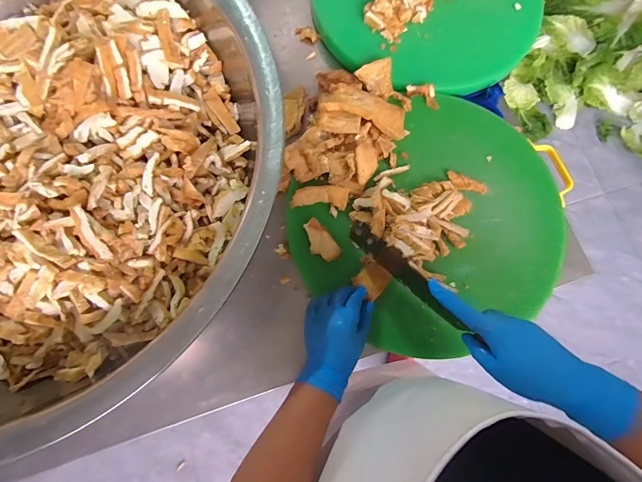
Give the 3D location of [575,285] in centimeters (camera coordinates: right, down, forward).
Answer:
(102.7, 18.0, 141.1)

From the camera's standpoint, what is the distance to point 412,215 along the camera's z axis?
490 mm

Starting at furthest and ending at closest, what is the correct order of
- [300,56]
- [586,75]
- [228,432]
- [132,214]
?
1. [586,75]
2. [228,432]
3. [300,56]
4. [132,214]

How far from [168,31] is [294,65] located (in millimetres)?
234

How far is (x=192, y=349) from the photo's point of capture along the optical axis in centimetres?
48.8

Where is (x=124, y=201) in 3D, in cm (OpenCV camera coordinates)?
(-23.3, -4.7, 41.4)

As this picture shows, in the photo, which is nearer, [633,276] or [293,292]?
[293,292]

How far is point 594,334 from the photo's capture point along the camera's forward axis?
140.6 cm

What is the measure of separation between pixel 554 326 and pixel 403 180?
1255mm

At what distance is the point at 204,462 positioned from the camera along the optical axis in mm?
1215

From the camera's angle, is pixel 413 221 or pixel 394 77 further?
pixel 394 77

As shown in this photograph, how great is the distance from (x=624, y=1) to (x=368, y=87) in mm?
1645

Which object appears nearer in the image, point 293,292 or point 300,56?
point 293,292

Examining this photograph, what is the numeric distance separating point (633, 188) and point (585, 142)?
0.277 m

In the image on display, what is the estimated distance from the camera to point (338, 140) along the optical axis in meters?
0.521

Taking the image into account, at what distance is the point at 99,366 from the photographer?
0.423m

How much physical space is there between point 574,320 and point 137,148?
64.84 inches

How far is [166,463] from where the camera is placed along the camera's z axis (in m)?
1.234

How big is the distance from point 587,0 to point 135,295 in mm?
2161

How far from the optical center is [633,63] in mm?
1553

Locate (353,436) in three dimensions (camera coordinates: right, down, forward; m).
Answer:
(0.035, 0.206, 0.369)

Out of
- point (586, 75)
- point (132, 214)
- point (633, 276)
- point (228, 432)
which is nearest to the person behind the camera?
point (132, 214)

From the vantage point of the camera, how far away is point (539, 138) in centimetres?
158.7
